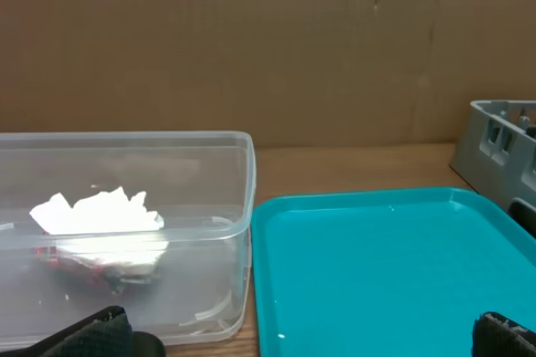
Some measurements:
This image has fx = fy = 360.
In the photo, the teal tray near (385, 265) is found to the right of the gripper.
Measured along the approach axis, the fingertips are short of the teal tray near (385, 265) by 8.9 in.
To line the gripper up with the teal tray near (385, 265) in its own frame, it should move 3.2 in to the right and 5.8 in down.
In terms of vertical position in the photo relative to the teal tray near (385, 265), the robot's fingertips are further down.
